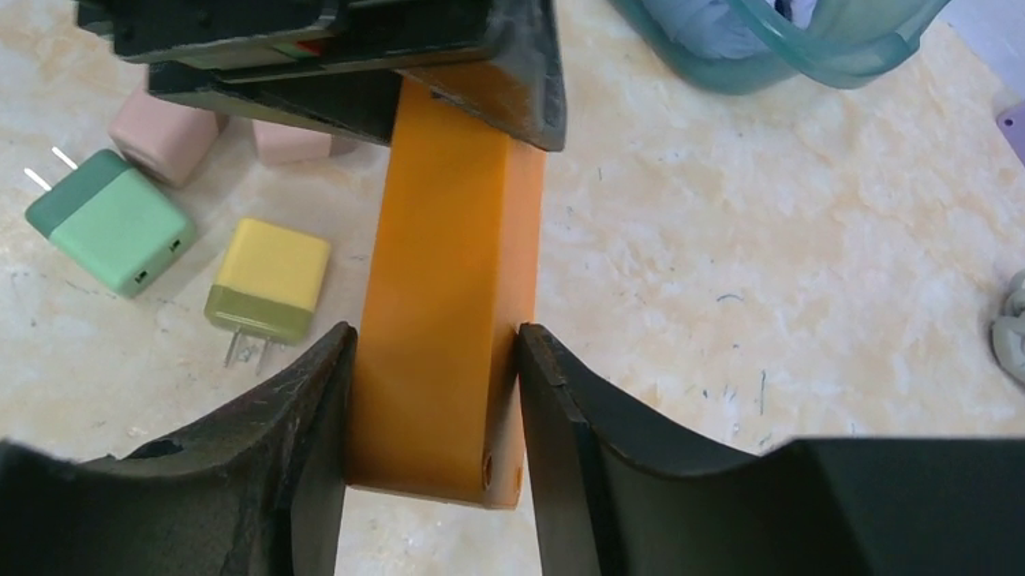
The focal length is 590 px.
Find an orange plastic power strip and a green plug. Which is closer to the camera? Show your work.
Orange plastic power strip: at (436, 422), depth ≈ 12.1 cm
Green plug: at (103, 214), depth ≈ 22.6 cm
Depths: 12.1 < 22.6
Closer to the camera: orange plastic power strip
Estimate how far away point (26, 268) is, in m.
0.237
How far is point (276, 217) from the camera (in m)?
0.272
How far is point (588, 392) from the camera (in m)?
0.098
